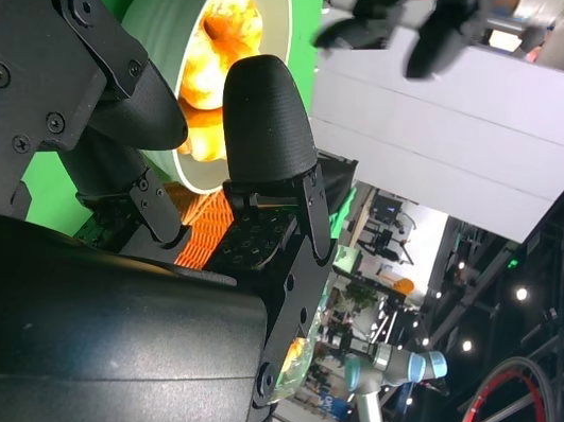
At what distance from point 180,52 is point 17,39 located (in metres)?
0.225

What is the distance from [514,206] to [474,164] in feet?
1.154

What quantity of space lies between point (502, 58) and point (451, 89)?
28.4 centimetres

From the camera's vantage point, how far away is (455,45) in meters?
0.267

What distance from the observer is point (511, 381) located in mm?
4745

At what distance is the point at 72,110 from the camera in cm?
7.0

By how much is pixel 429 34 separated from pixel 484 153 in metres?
2.367

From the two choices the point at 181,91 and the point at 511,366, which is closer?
the point at 181,91

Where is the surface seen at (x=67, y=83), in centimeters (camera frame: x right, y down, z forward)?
(-3.6, -2.2, 6.8)

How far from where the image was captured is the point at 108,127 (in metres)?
0.095

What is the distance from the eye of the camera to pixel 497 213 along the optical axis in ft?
8.358

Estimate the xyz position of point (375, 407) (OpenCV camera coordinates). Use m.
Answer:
(0.334, 0.707, 1.491)

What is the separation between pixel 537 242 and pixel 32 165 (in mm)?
5729

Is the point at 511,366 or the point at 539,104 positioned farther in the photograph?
the point at 511,366

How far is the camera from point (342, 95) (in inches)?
102.48

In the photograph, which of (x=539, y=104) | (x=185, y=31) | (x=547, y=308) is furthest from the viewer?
(x=547, y=308)

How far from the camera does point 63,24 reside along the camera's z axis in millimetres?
66

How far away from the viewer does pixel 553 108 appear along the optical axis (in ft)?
6.805

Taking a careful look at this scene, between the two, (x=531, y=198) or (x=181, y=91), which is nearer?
(x=181, y=91)

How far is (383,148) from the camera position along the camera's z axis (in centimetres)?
268.4

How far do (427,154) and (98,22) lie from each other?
8.739 feet

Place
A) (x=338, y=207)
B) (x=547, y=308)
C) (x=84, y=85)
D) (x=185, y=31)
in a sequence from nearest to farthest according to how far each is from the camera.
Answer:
1. (x=84, y=85)
2. (x=185, y=31)
3. (x=338, y=207)
4. (x=547, y=308)

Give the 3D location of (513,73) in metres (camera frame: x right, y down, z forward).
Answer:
(1.165, -0.694, 2.073)
